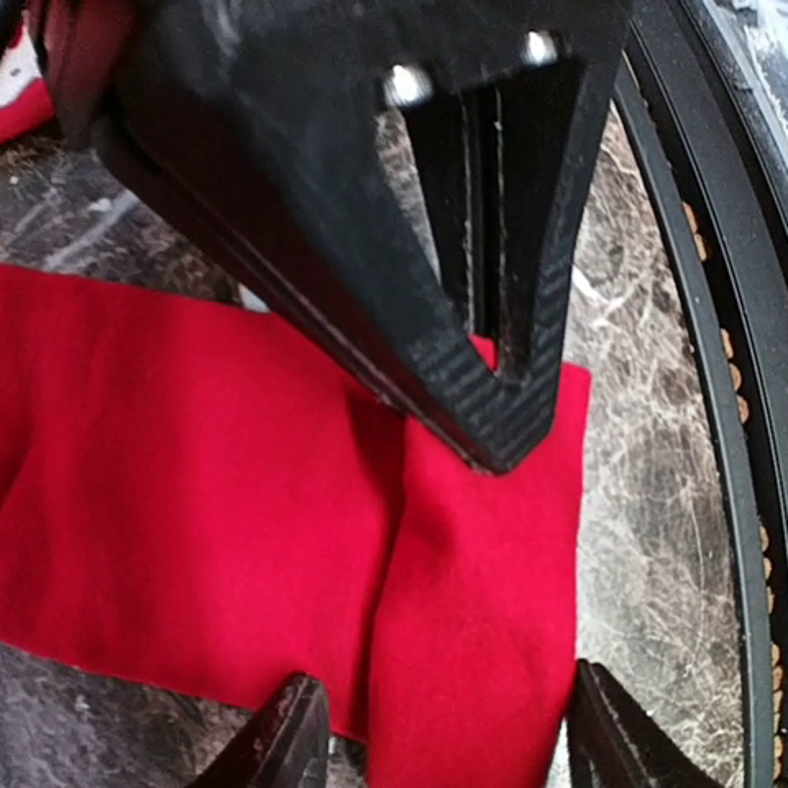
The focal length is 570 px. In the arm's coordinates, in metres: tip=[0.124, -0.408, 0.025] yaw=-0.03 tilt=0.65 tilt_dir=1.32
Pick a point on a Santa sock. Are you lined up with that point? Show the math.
Santa sock: at (169, 501)
Going straight down, the gripper lands at: (446, 689)
Gap right in the image ≈ -0.051 m
Gap up in the image ≈ 0.033 m
Image right, in the arm's axes = (cos(yaw), sin(yaw)) = (cos(-0.03), sin(-0.03)) = (1.000, -0.030)
Image up, in the arm's axes = (-sin(yaw), cos(yaw)) = (0.030, 1.000)
Move = gap right × image right + gap up × image up = -0.051 × (1.000, -0.030) + 0.033 × (0.030, 1.000) = (-0.050, 0.035) m
Goal = tip + move = (0.124, -0.408) + (-0.050, 0.035) = (0.074, -0.373) m
Length of the move = √((-0.050)² + 0.035²) = 0.061 m
Lined up (within 0.02 m)? 0.061 ≥ 0.02, so no
